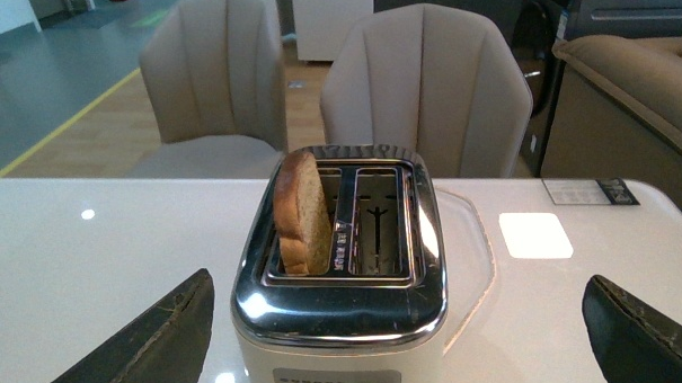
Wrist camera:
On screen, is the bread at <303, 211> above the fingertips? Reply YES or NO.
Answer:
YES
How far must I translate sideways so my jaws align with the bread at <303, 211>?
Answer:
Left by 5.1 centimeters
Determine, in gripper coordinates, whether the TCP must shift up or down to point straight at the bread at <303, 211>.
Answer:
Down
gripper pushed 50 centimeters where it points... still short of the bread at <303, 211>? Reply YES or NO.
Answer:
NO
